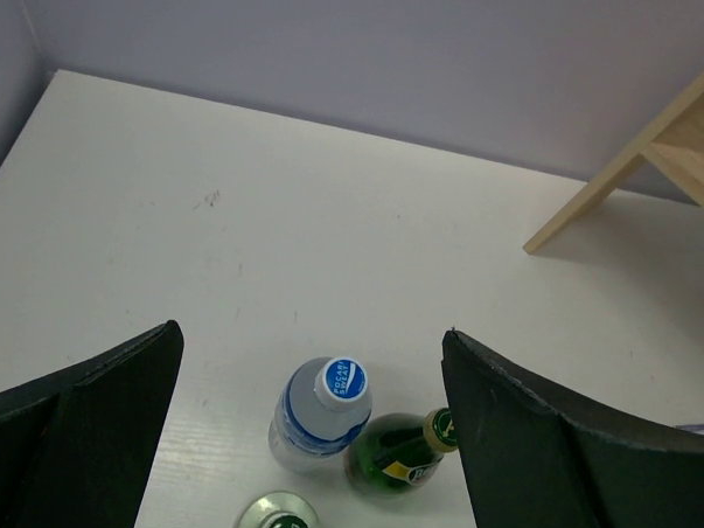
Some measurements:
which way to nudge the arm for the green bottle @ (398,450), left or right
right
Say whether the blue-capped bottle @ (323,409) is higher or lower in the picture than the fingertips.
lower
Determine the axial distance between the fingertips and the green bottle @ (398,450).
roughly 4.2 cm
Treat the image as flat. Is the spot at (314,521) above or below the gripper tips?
below
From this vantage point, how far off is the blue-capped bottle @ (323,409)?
roughly 29.4 cm
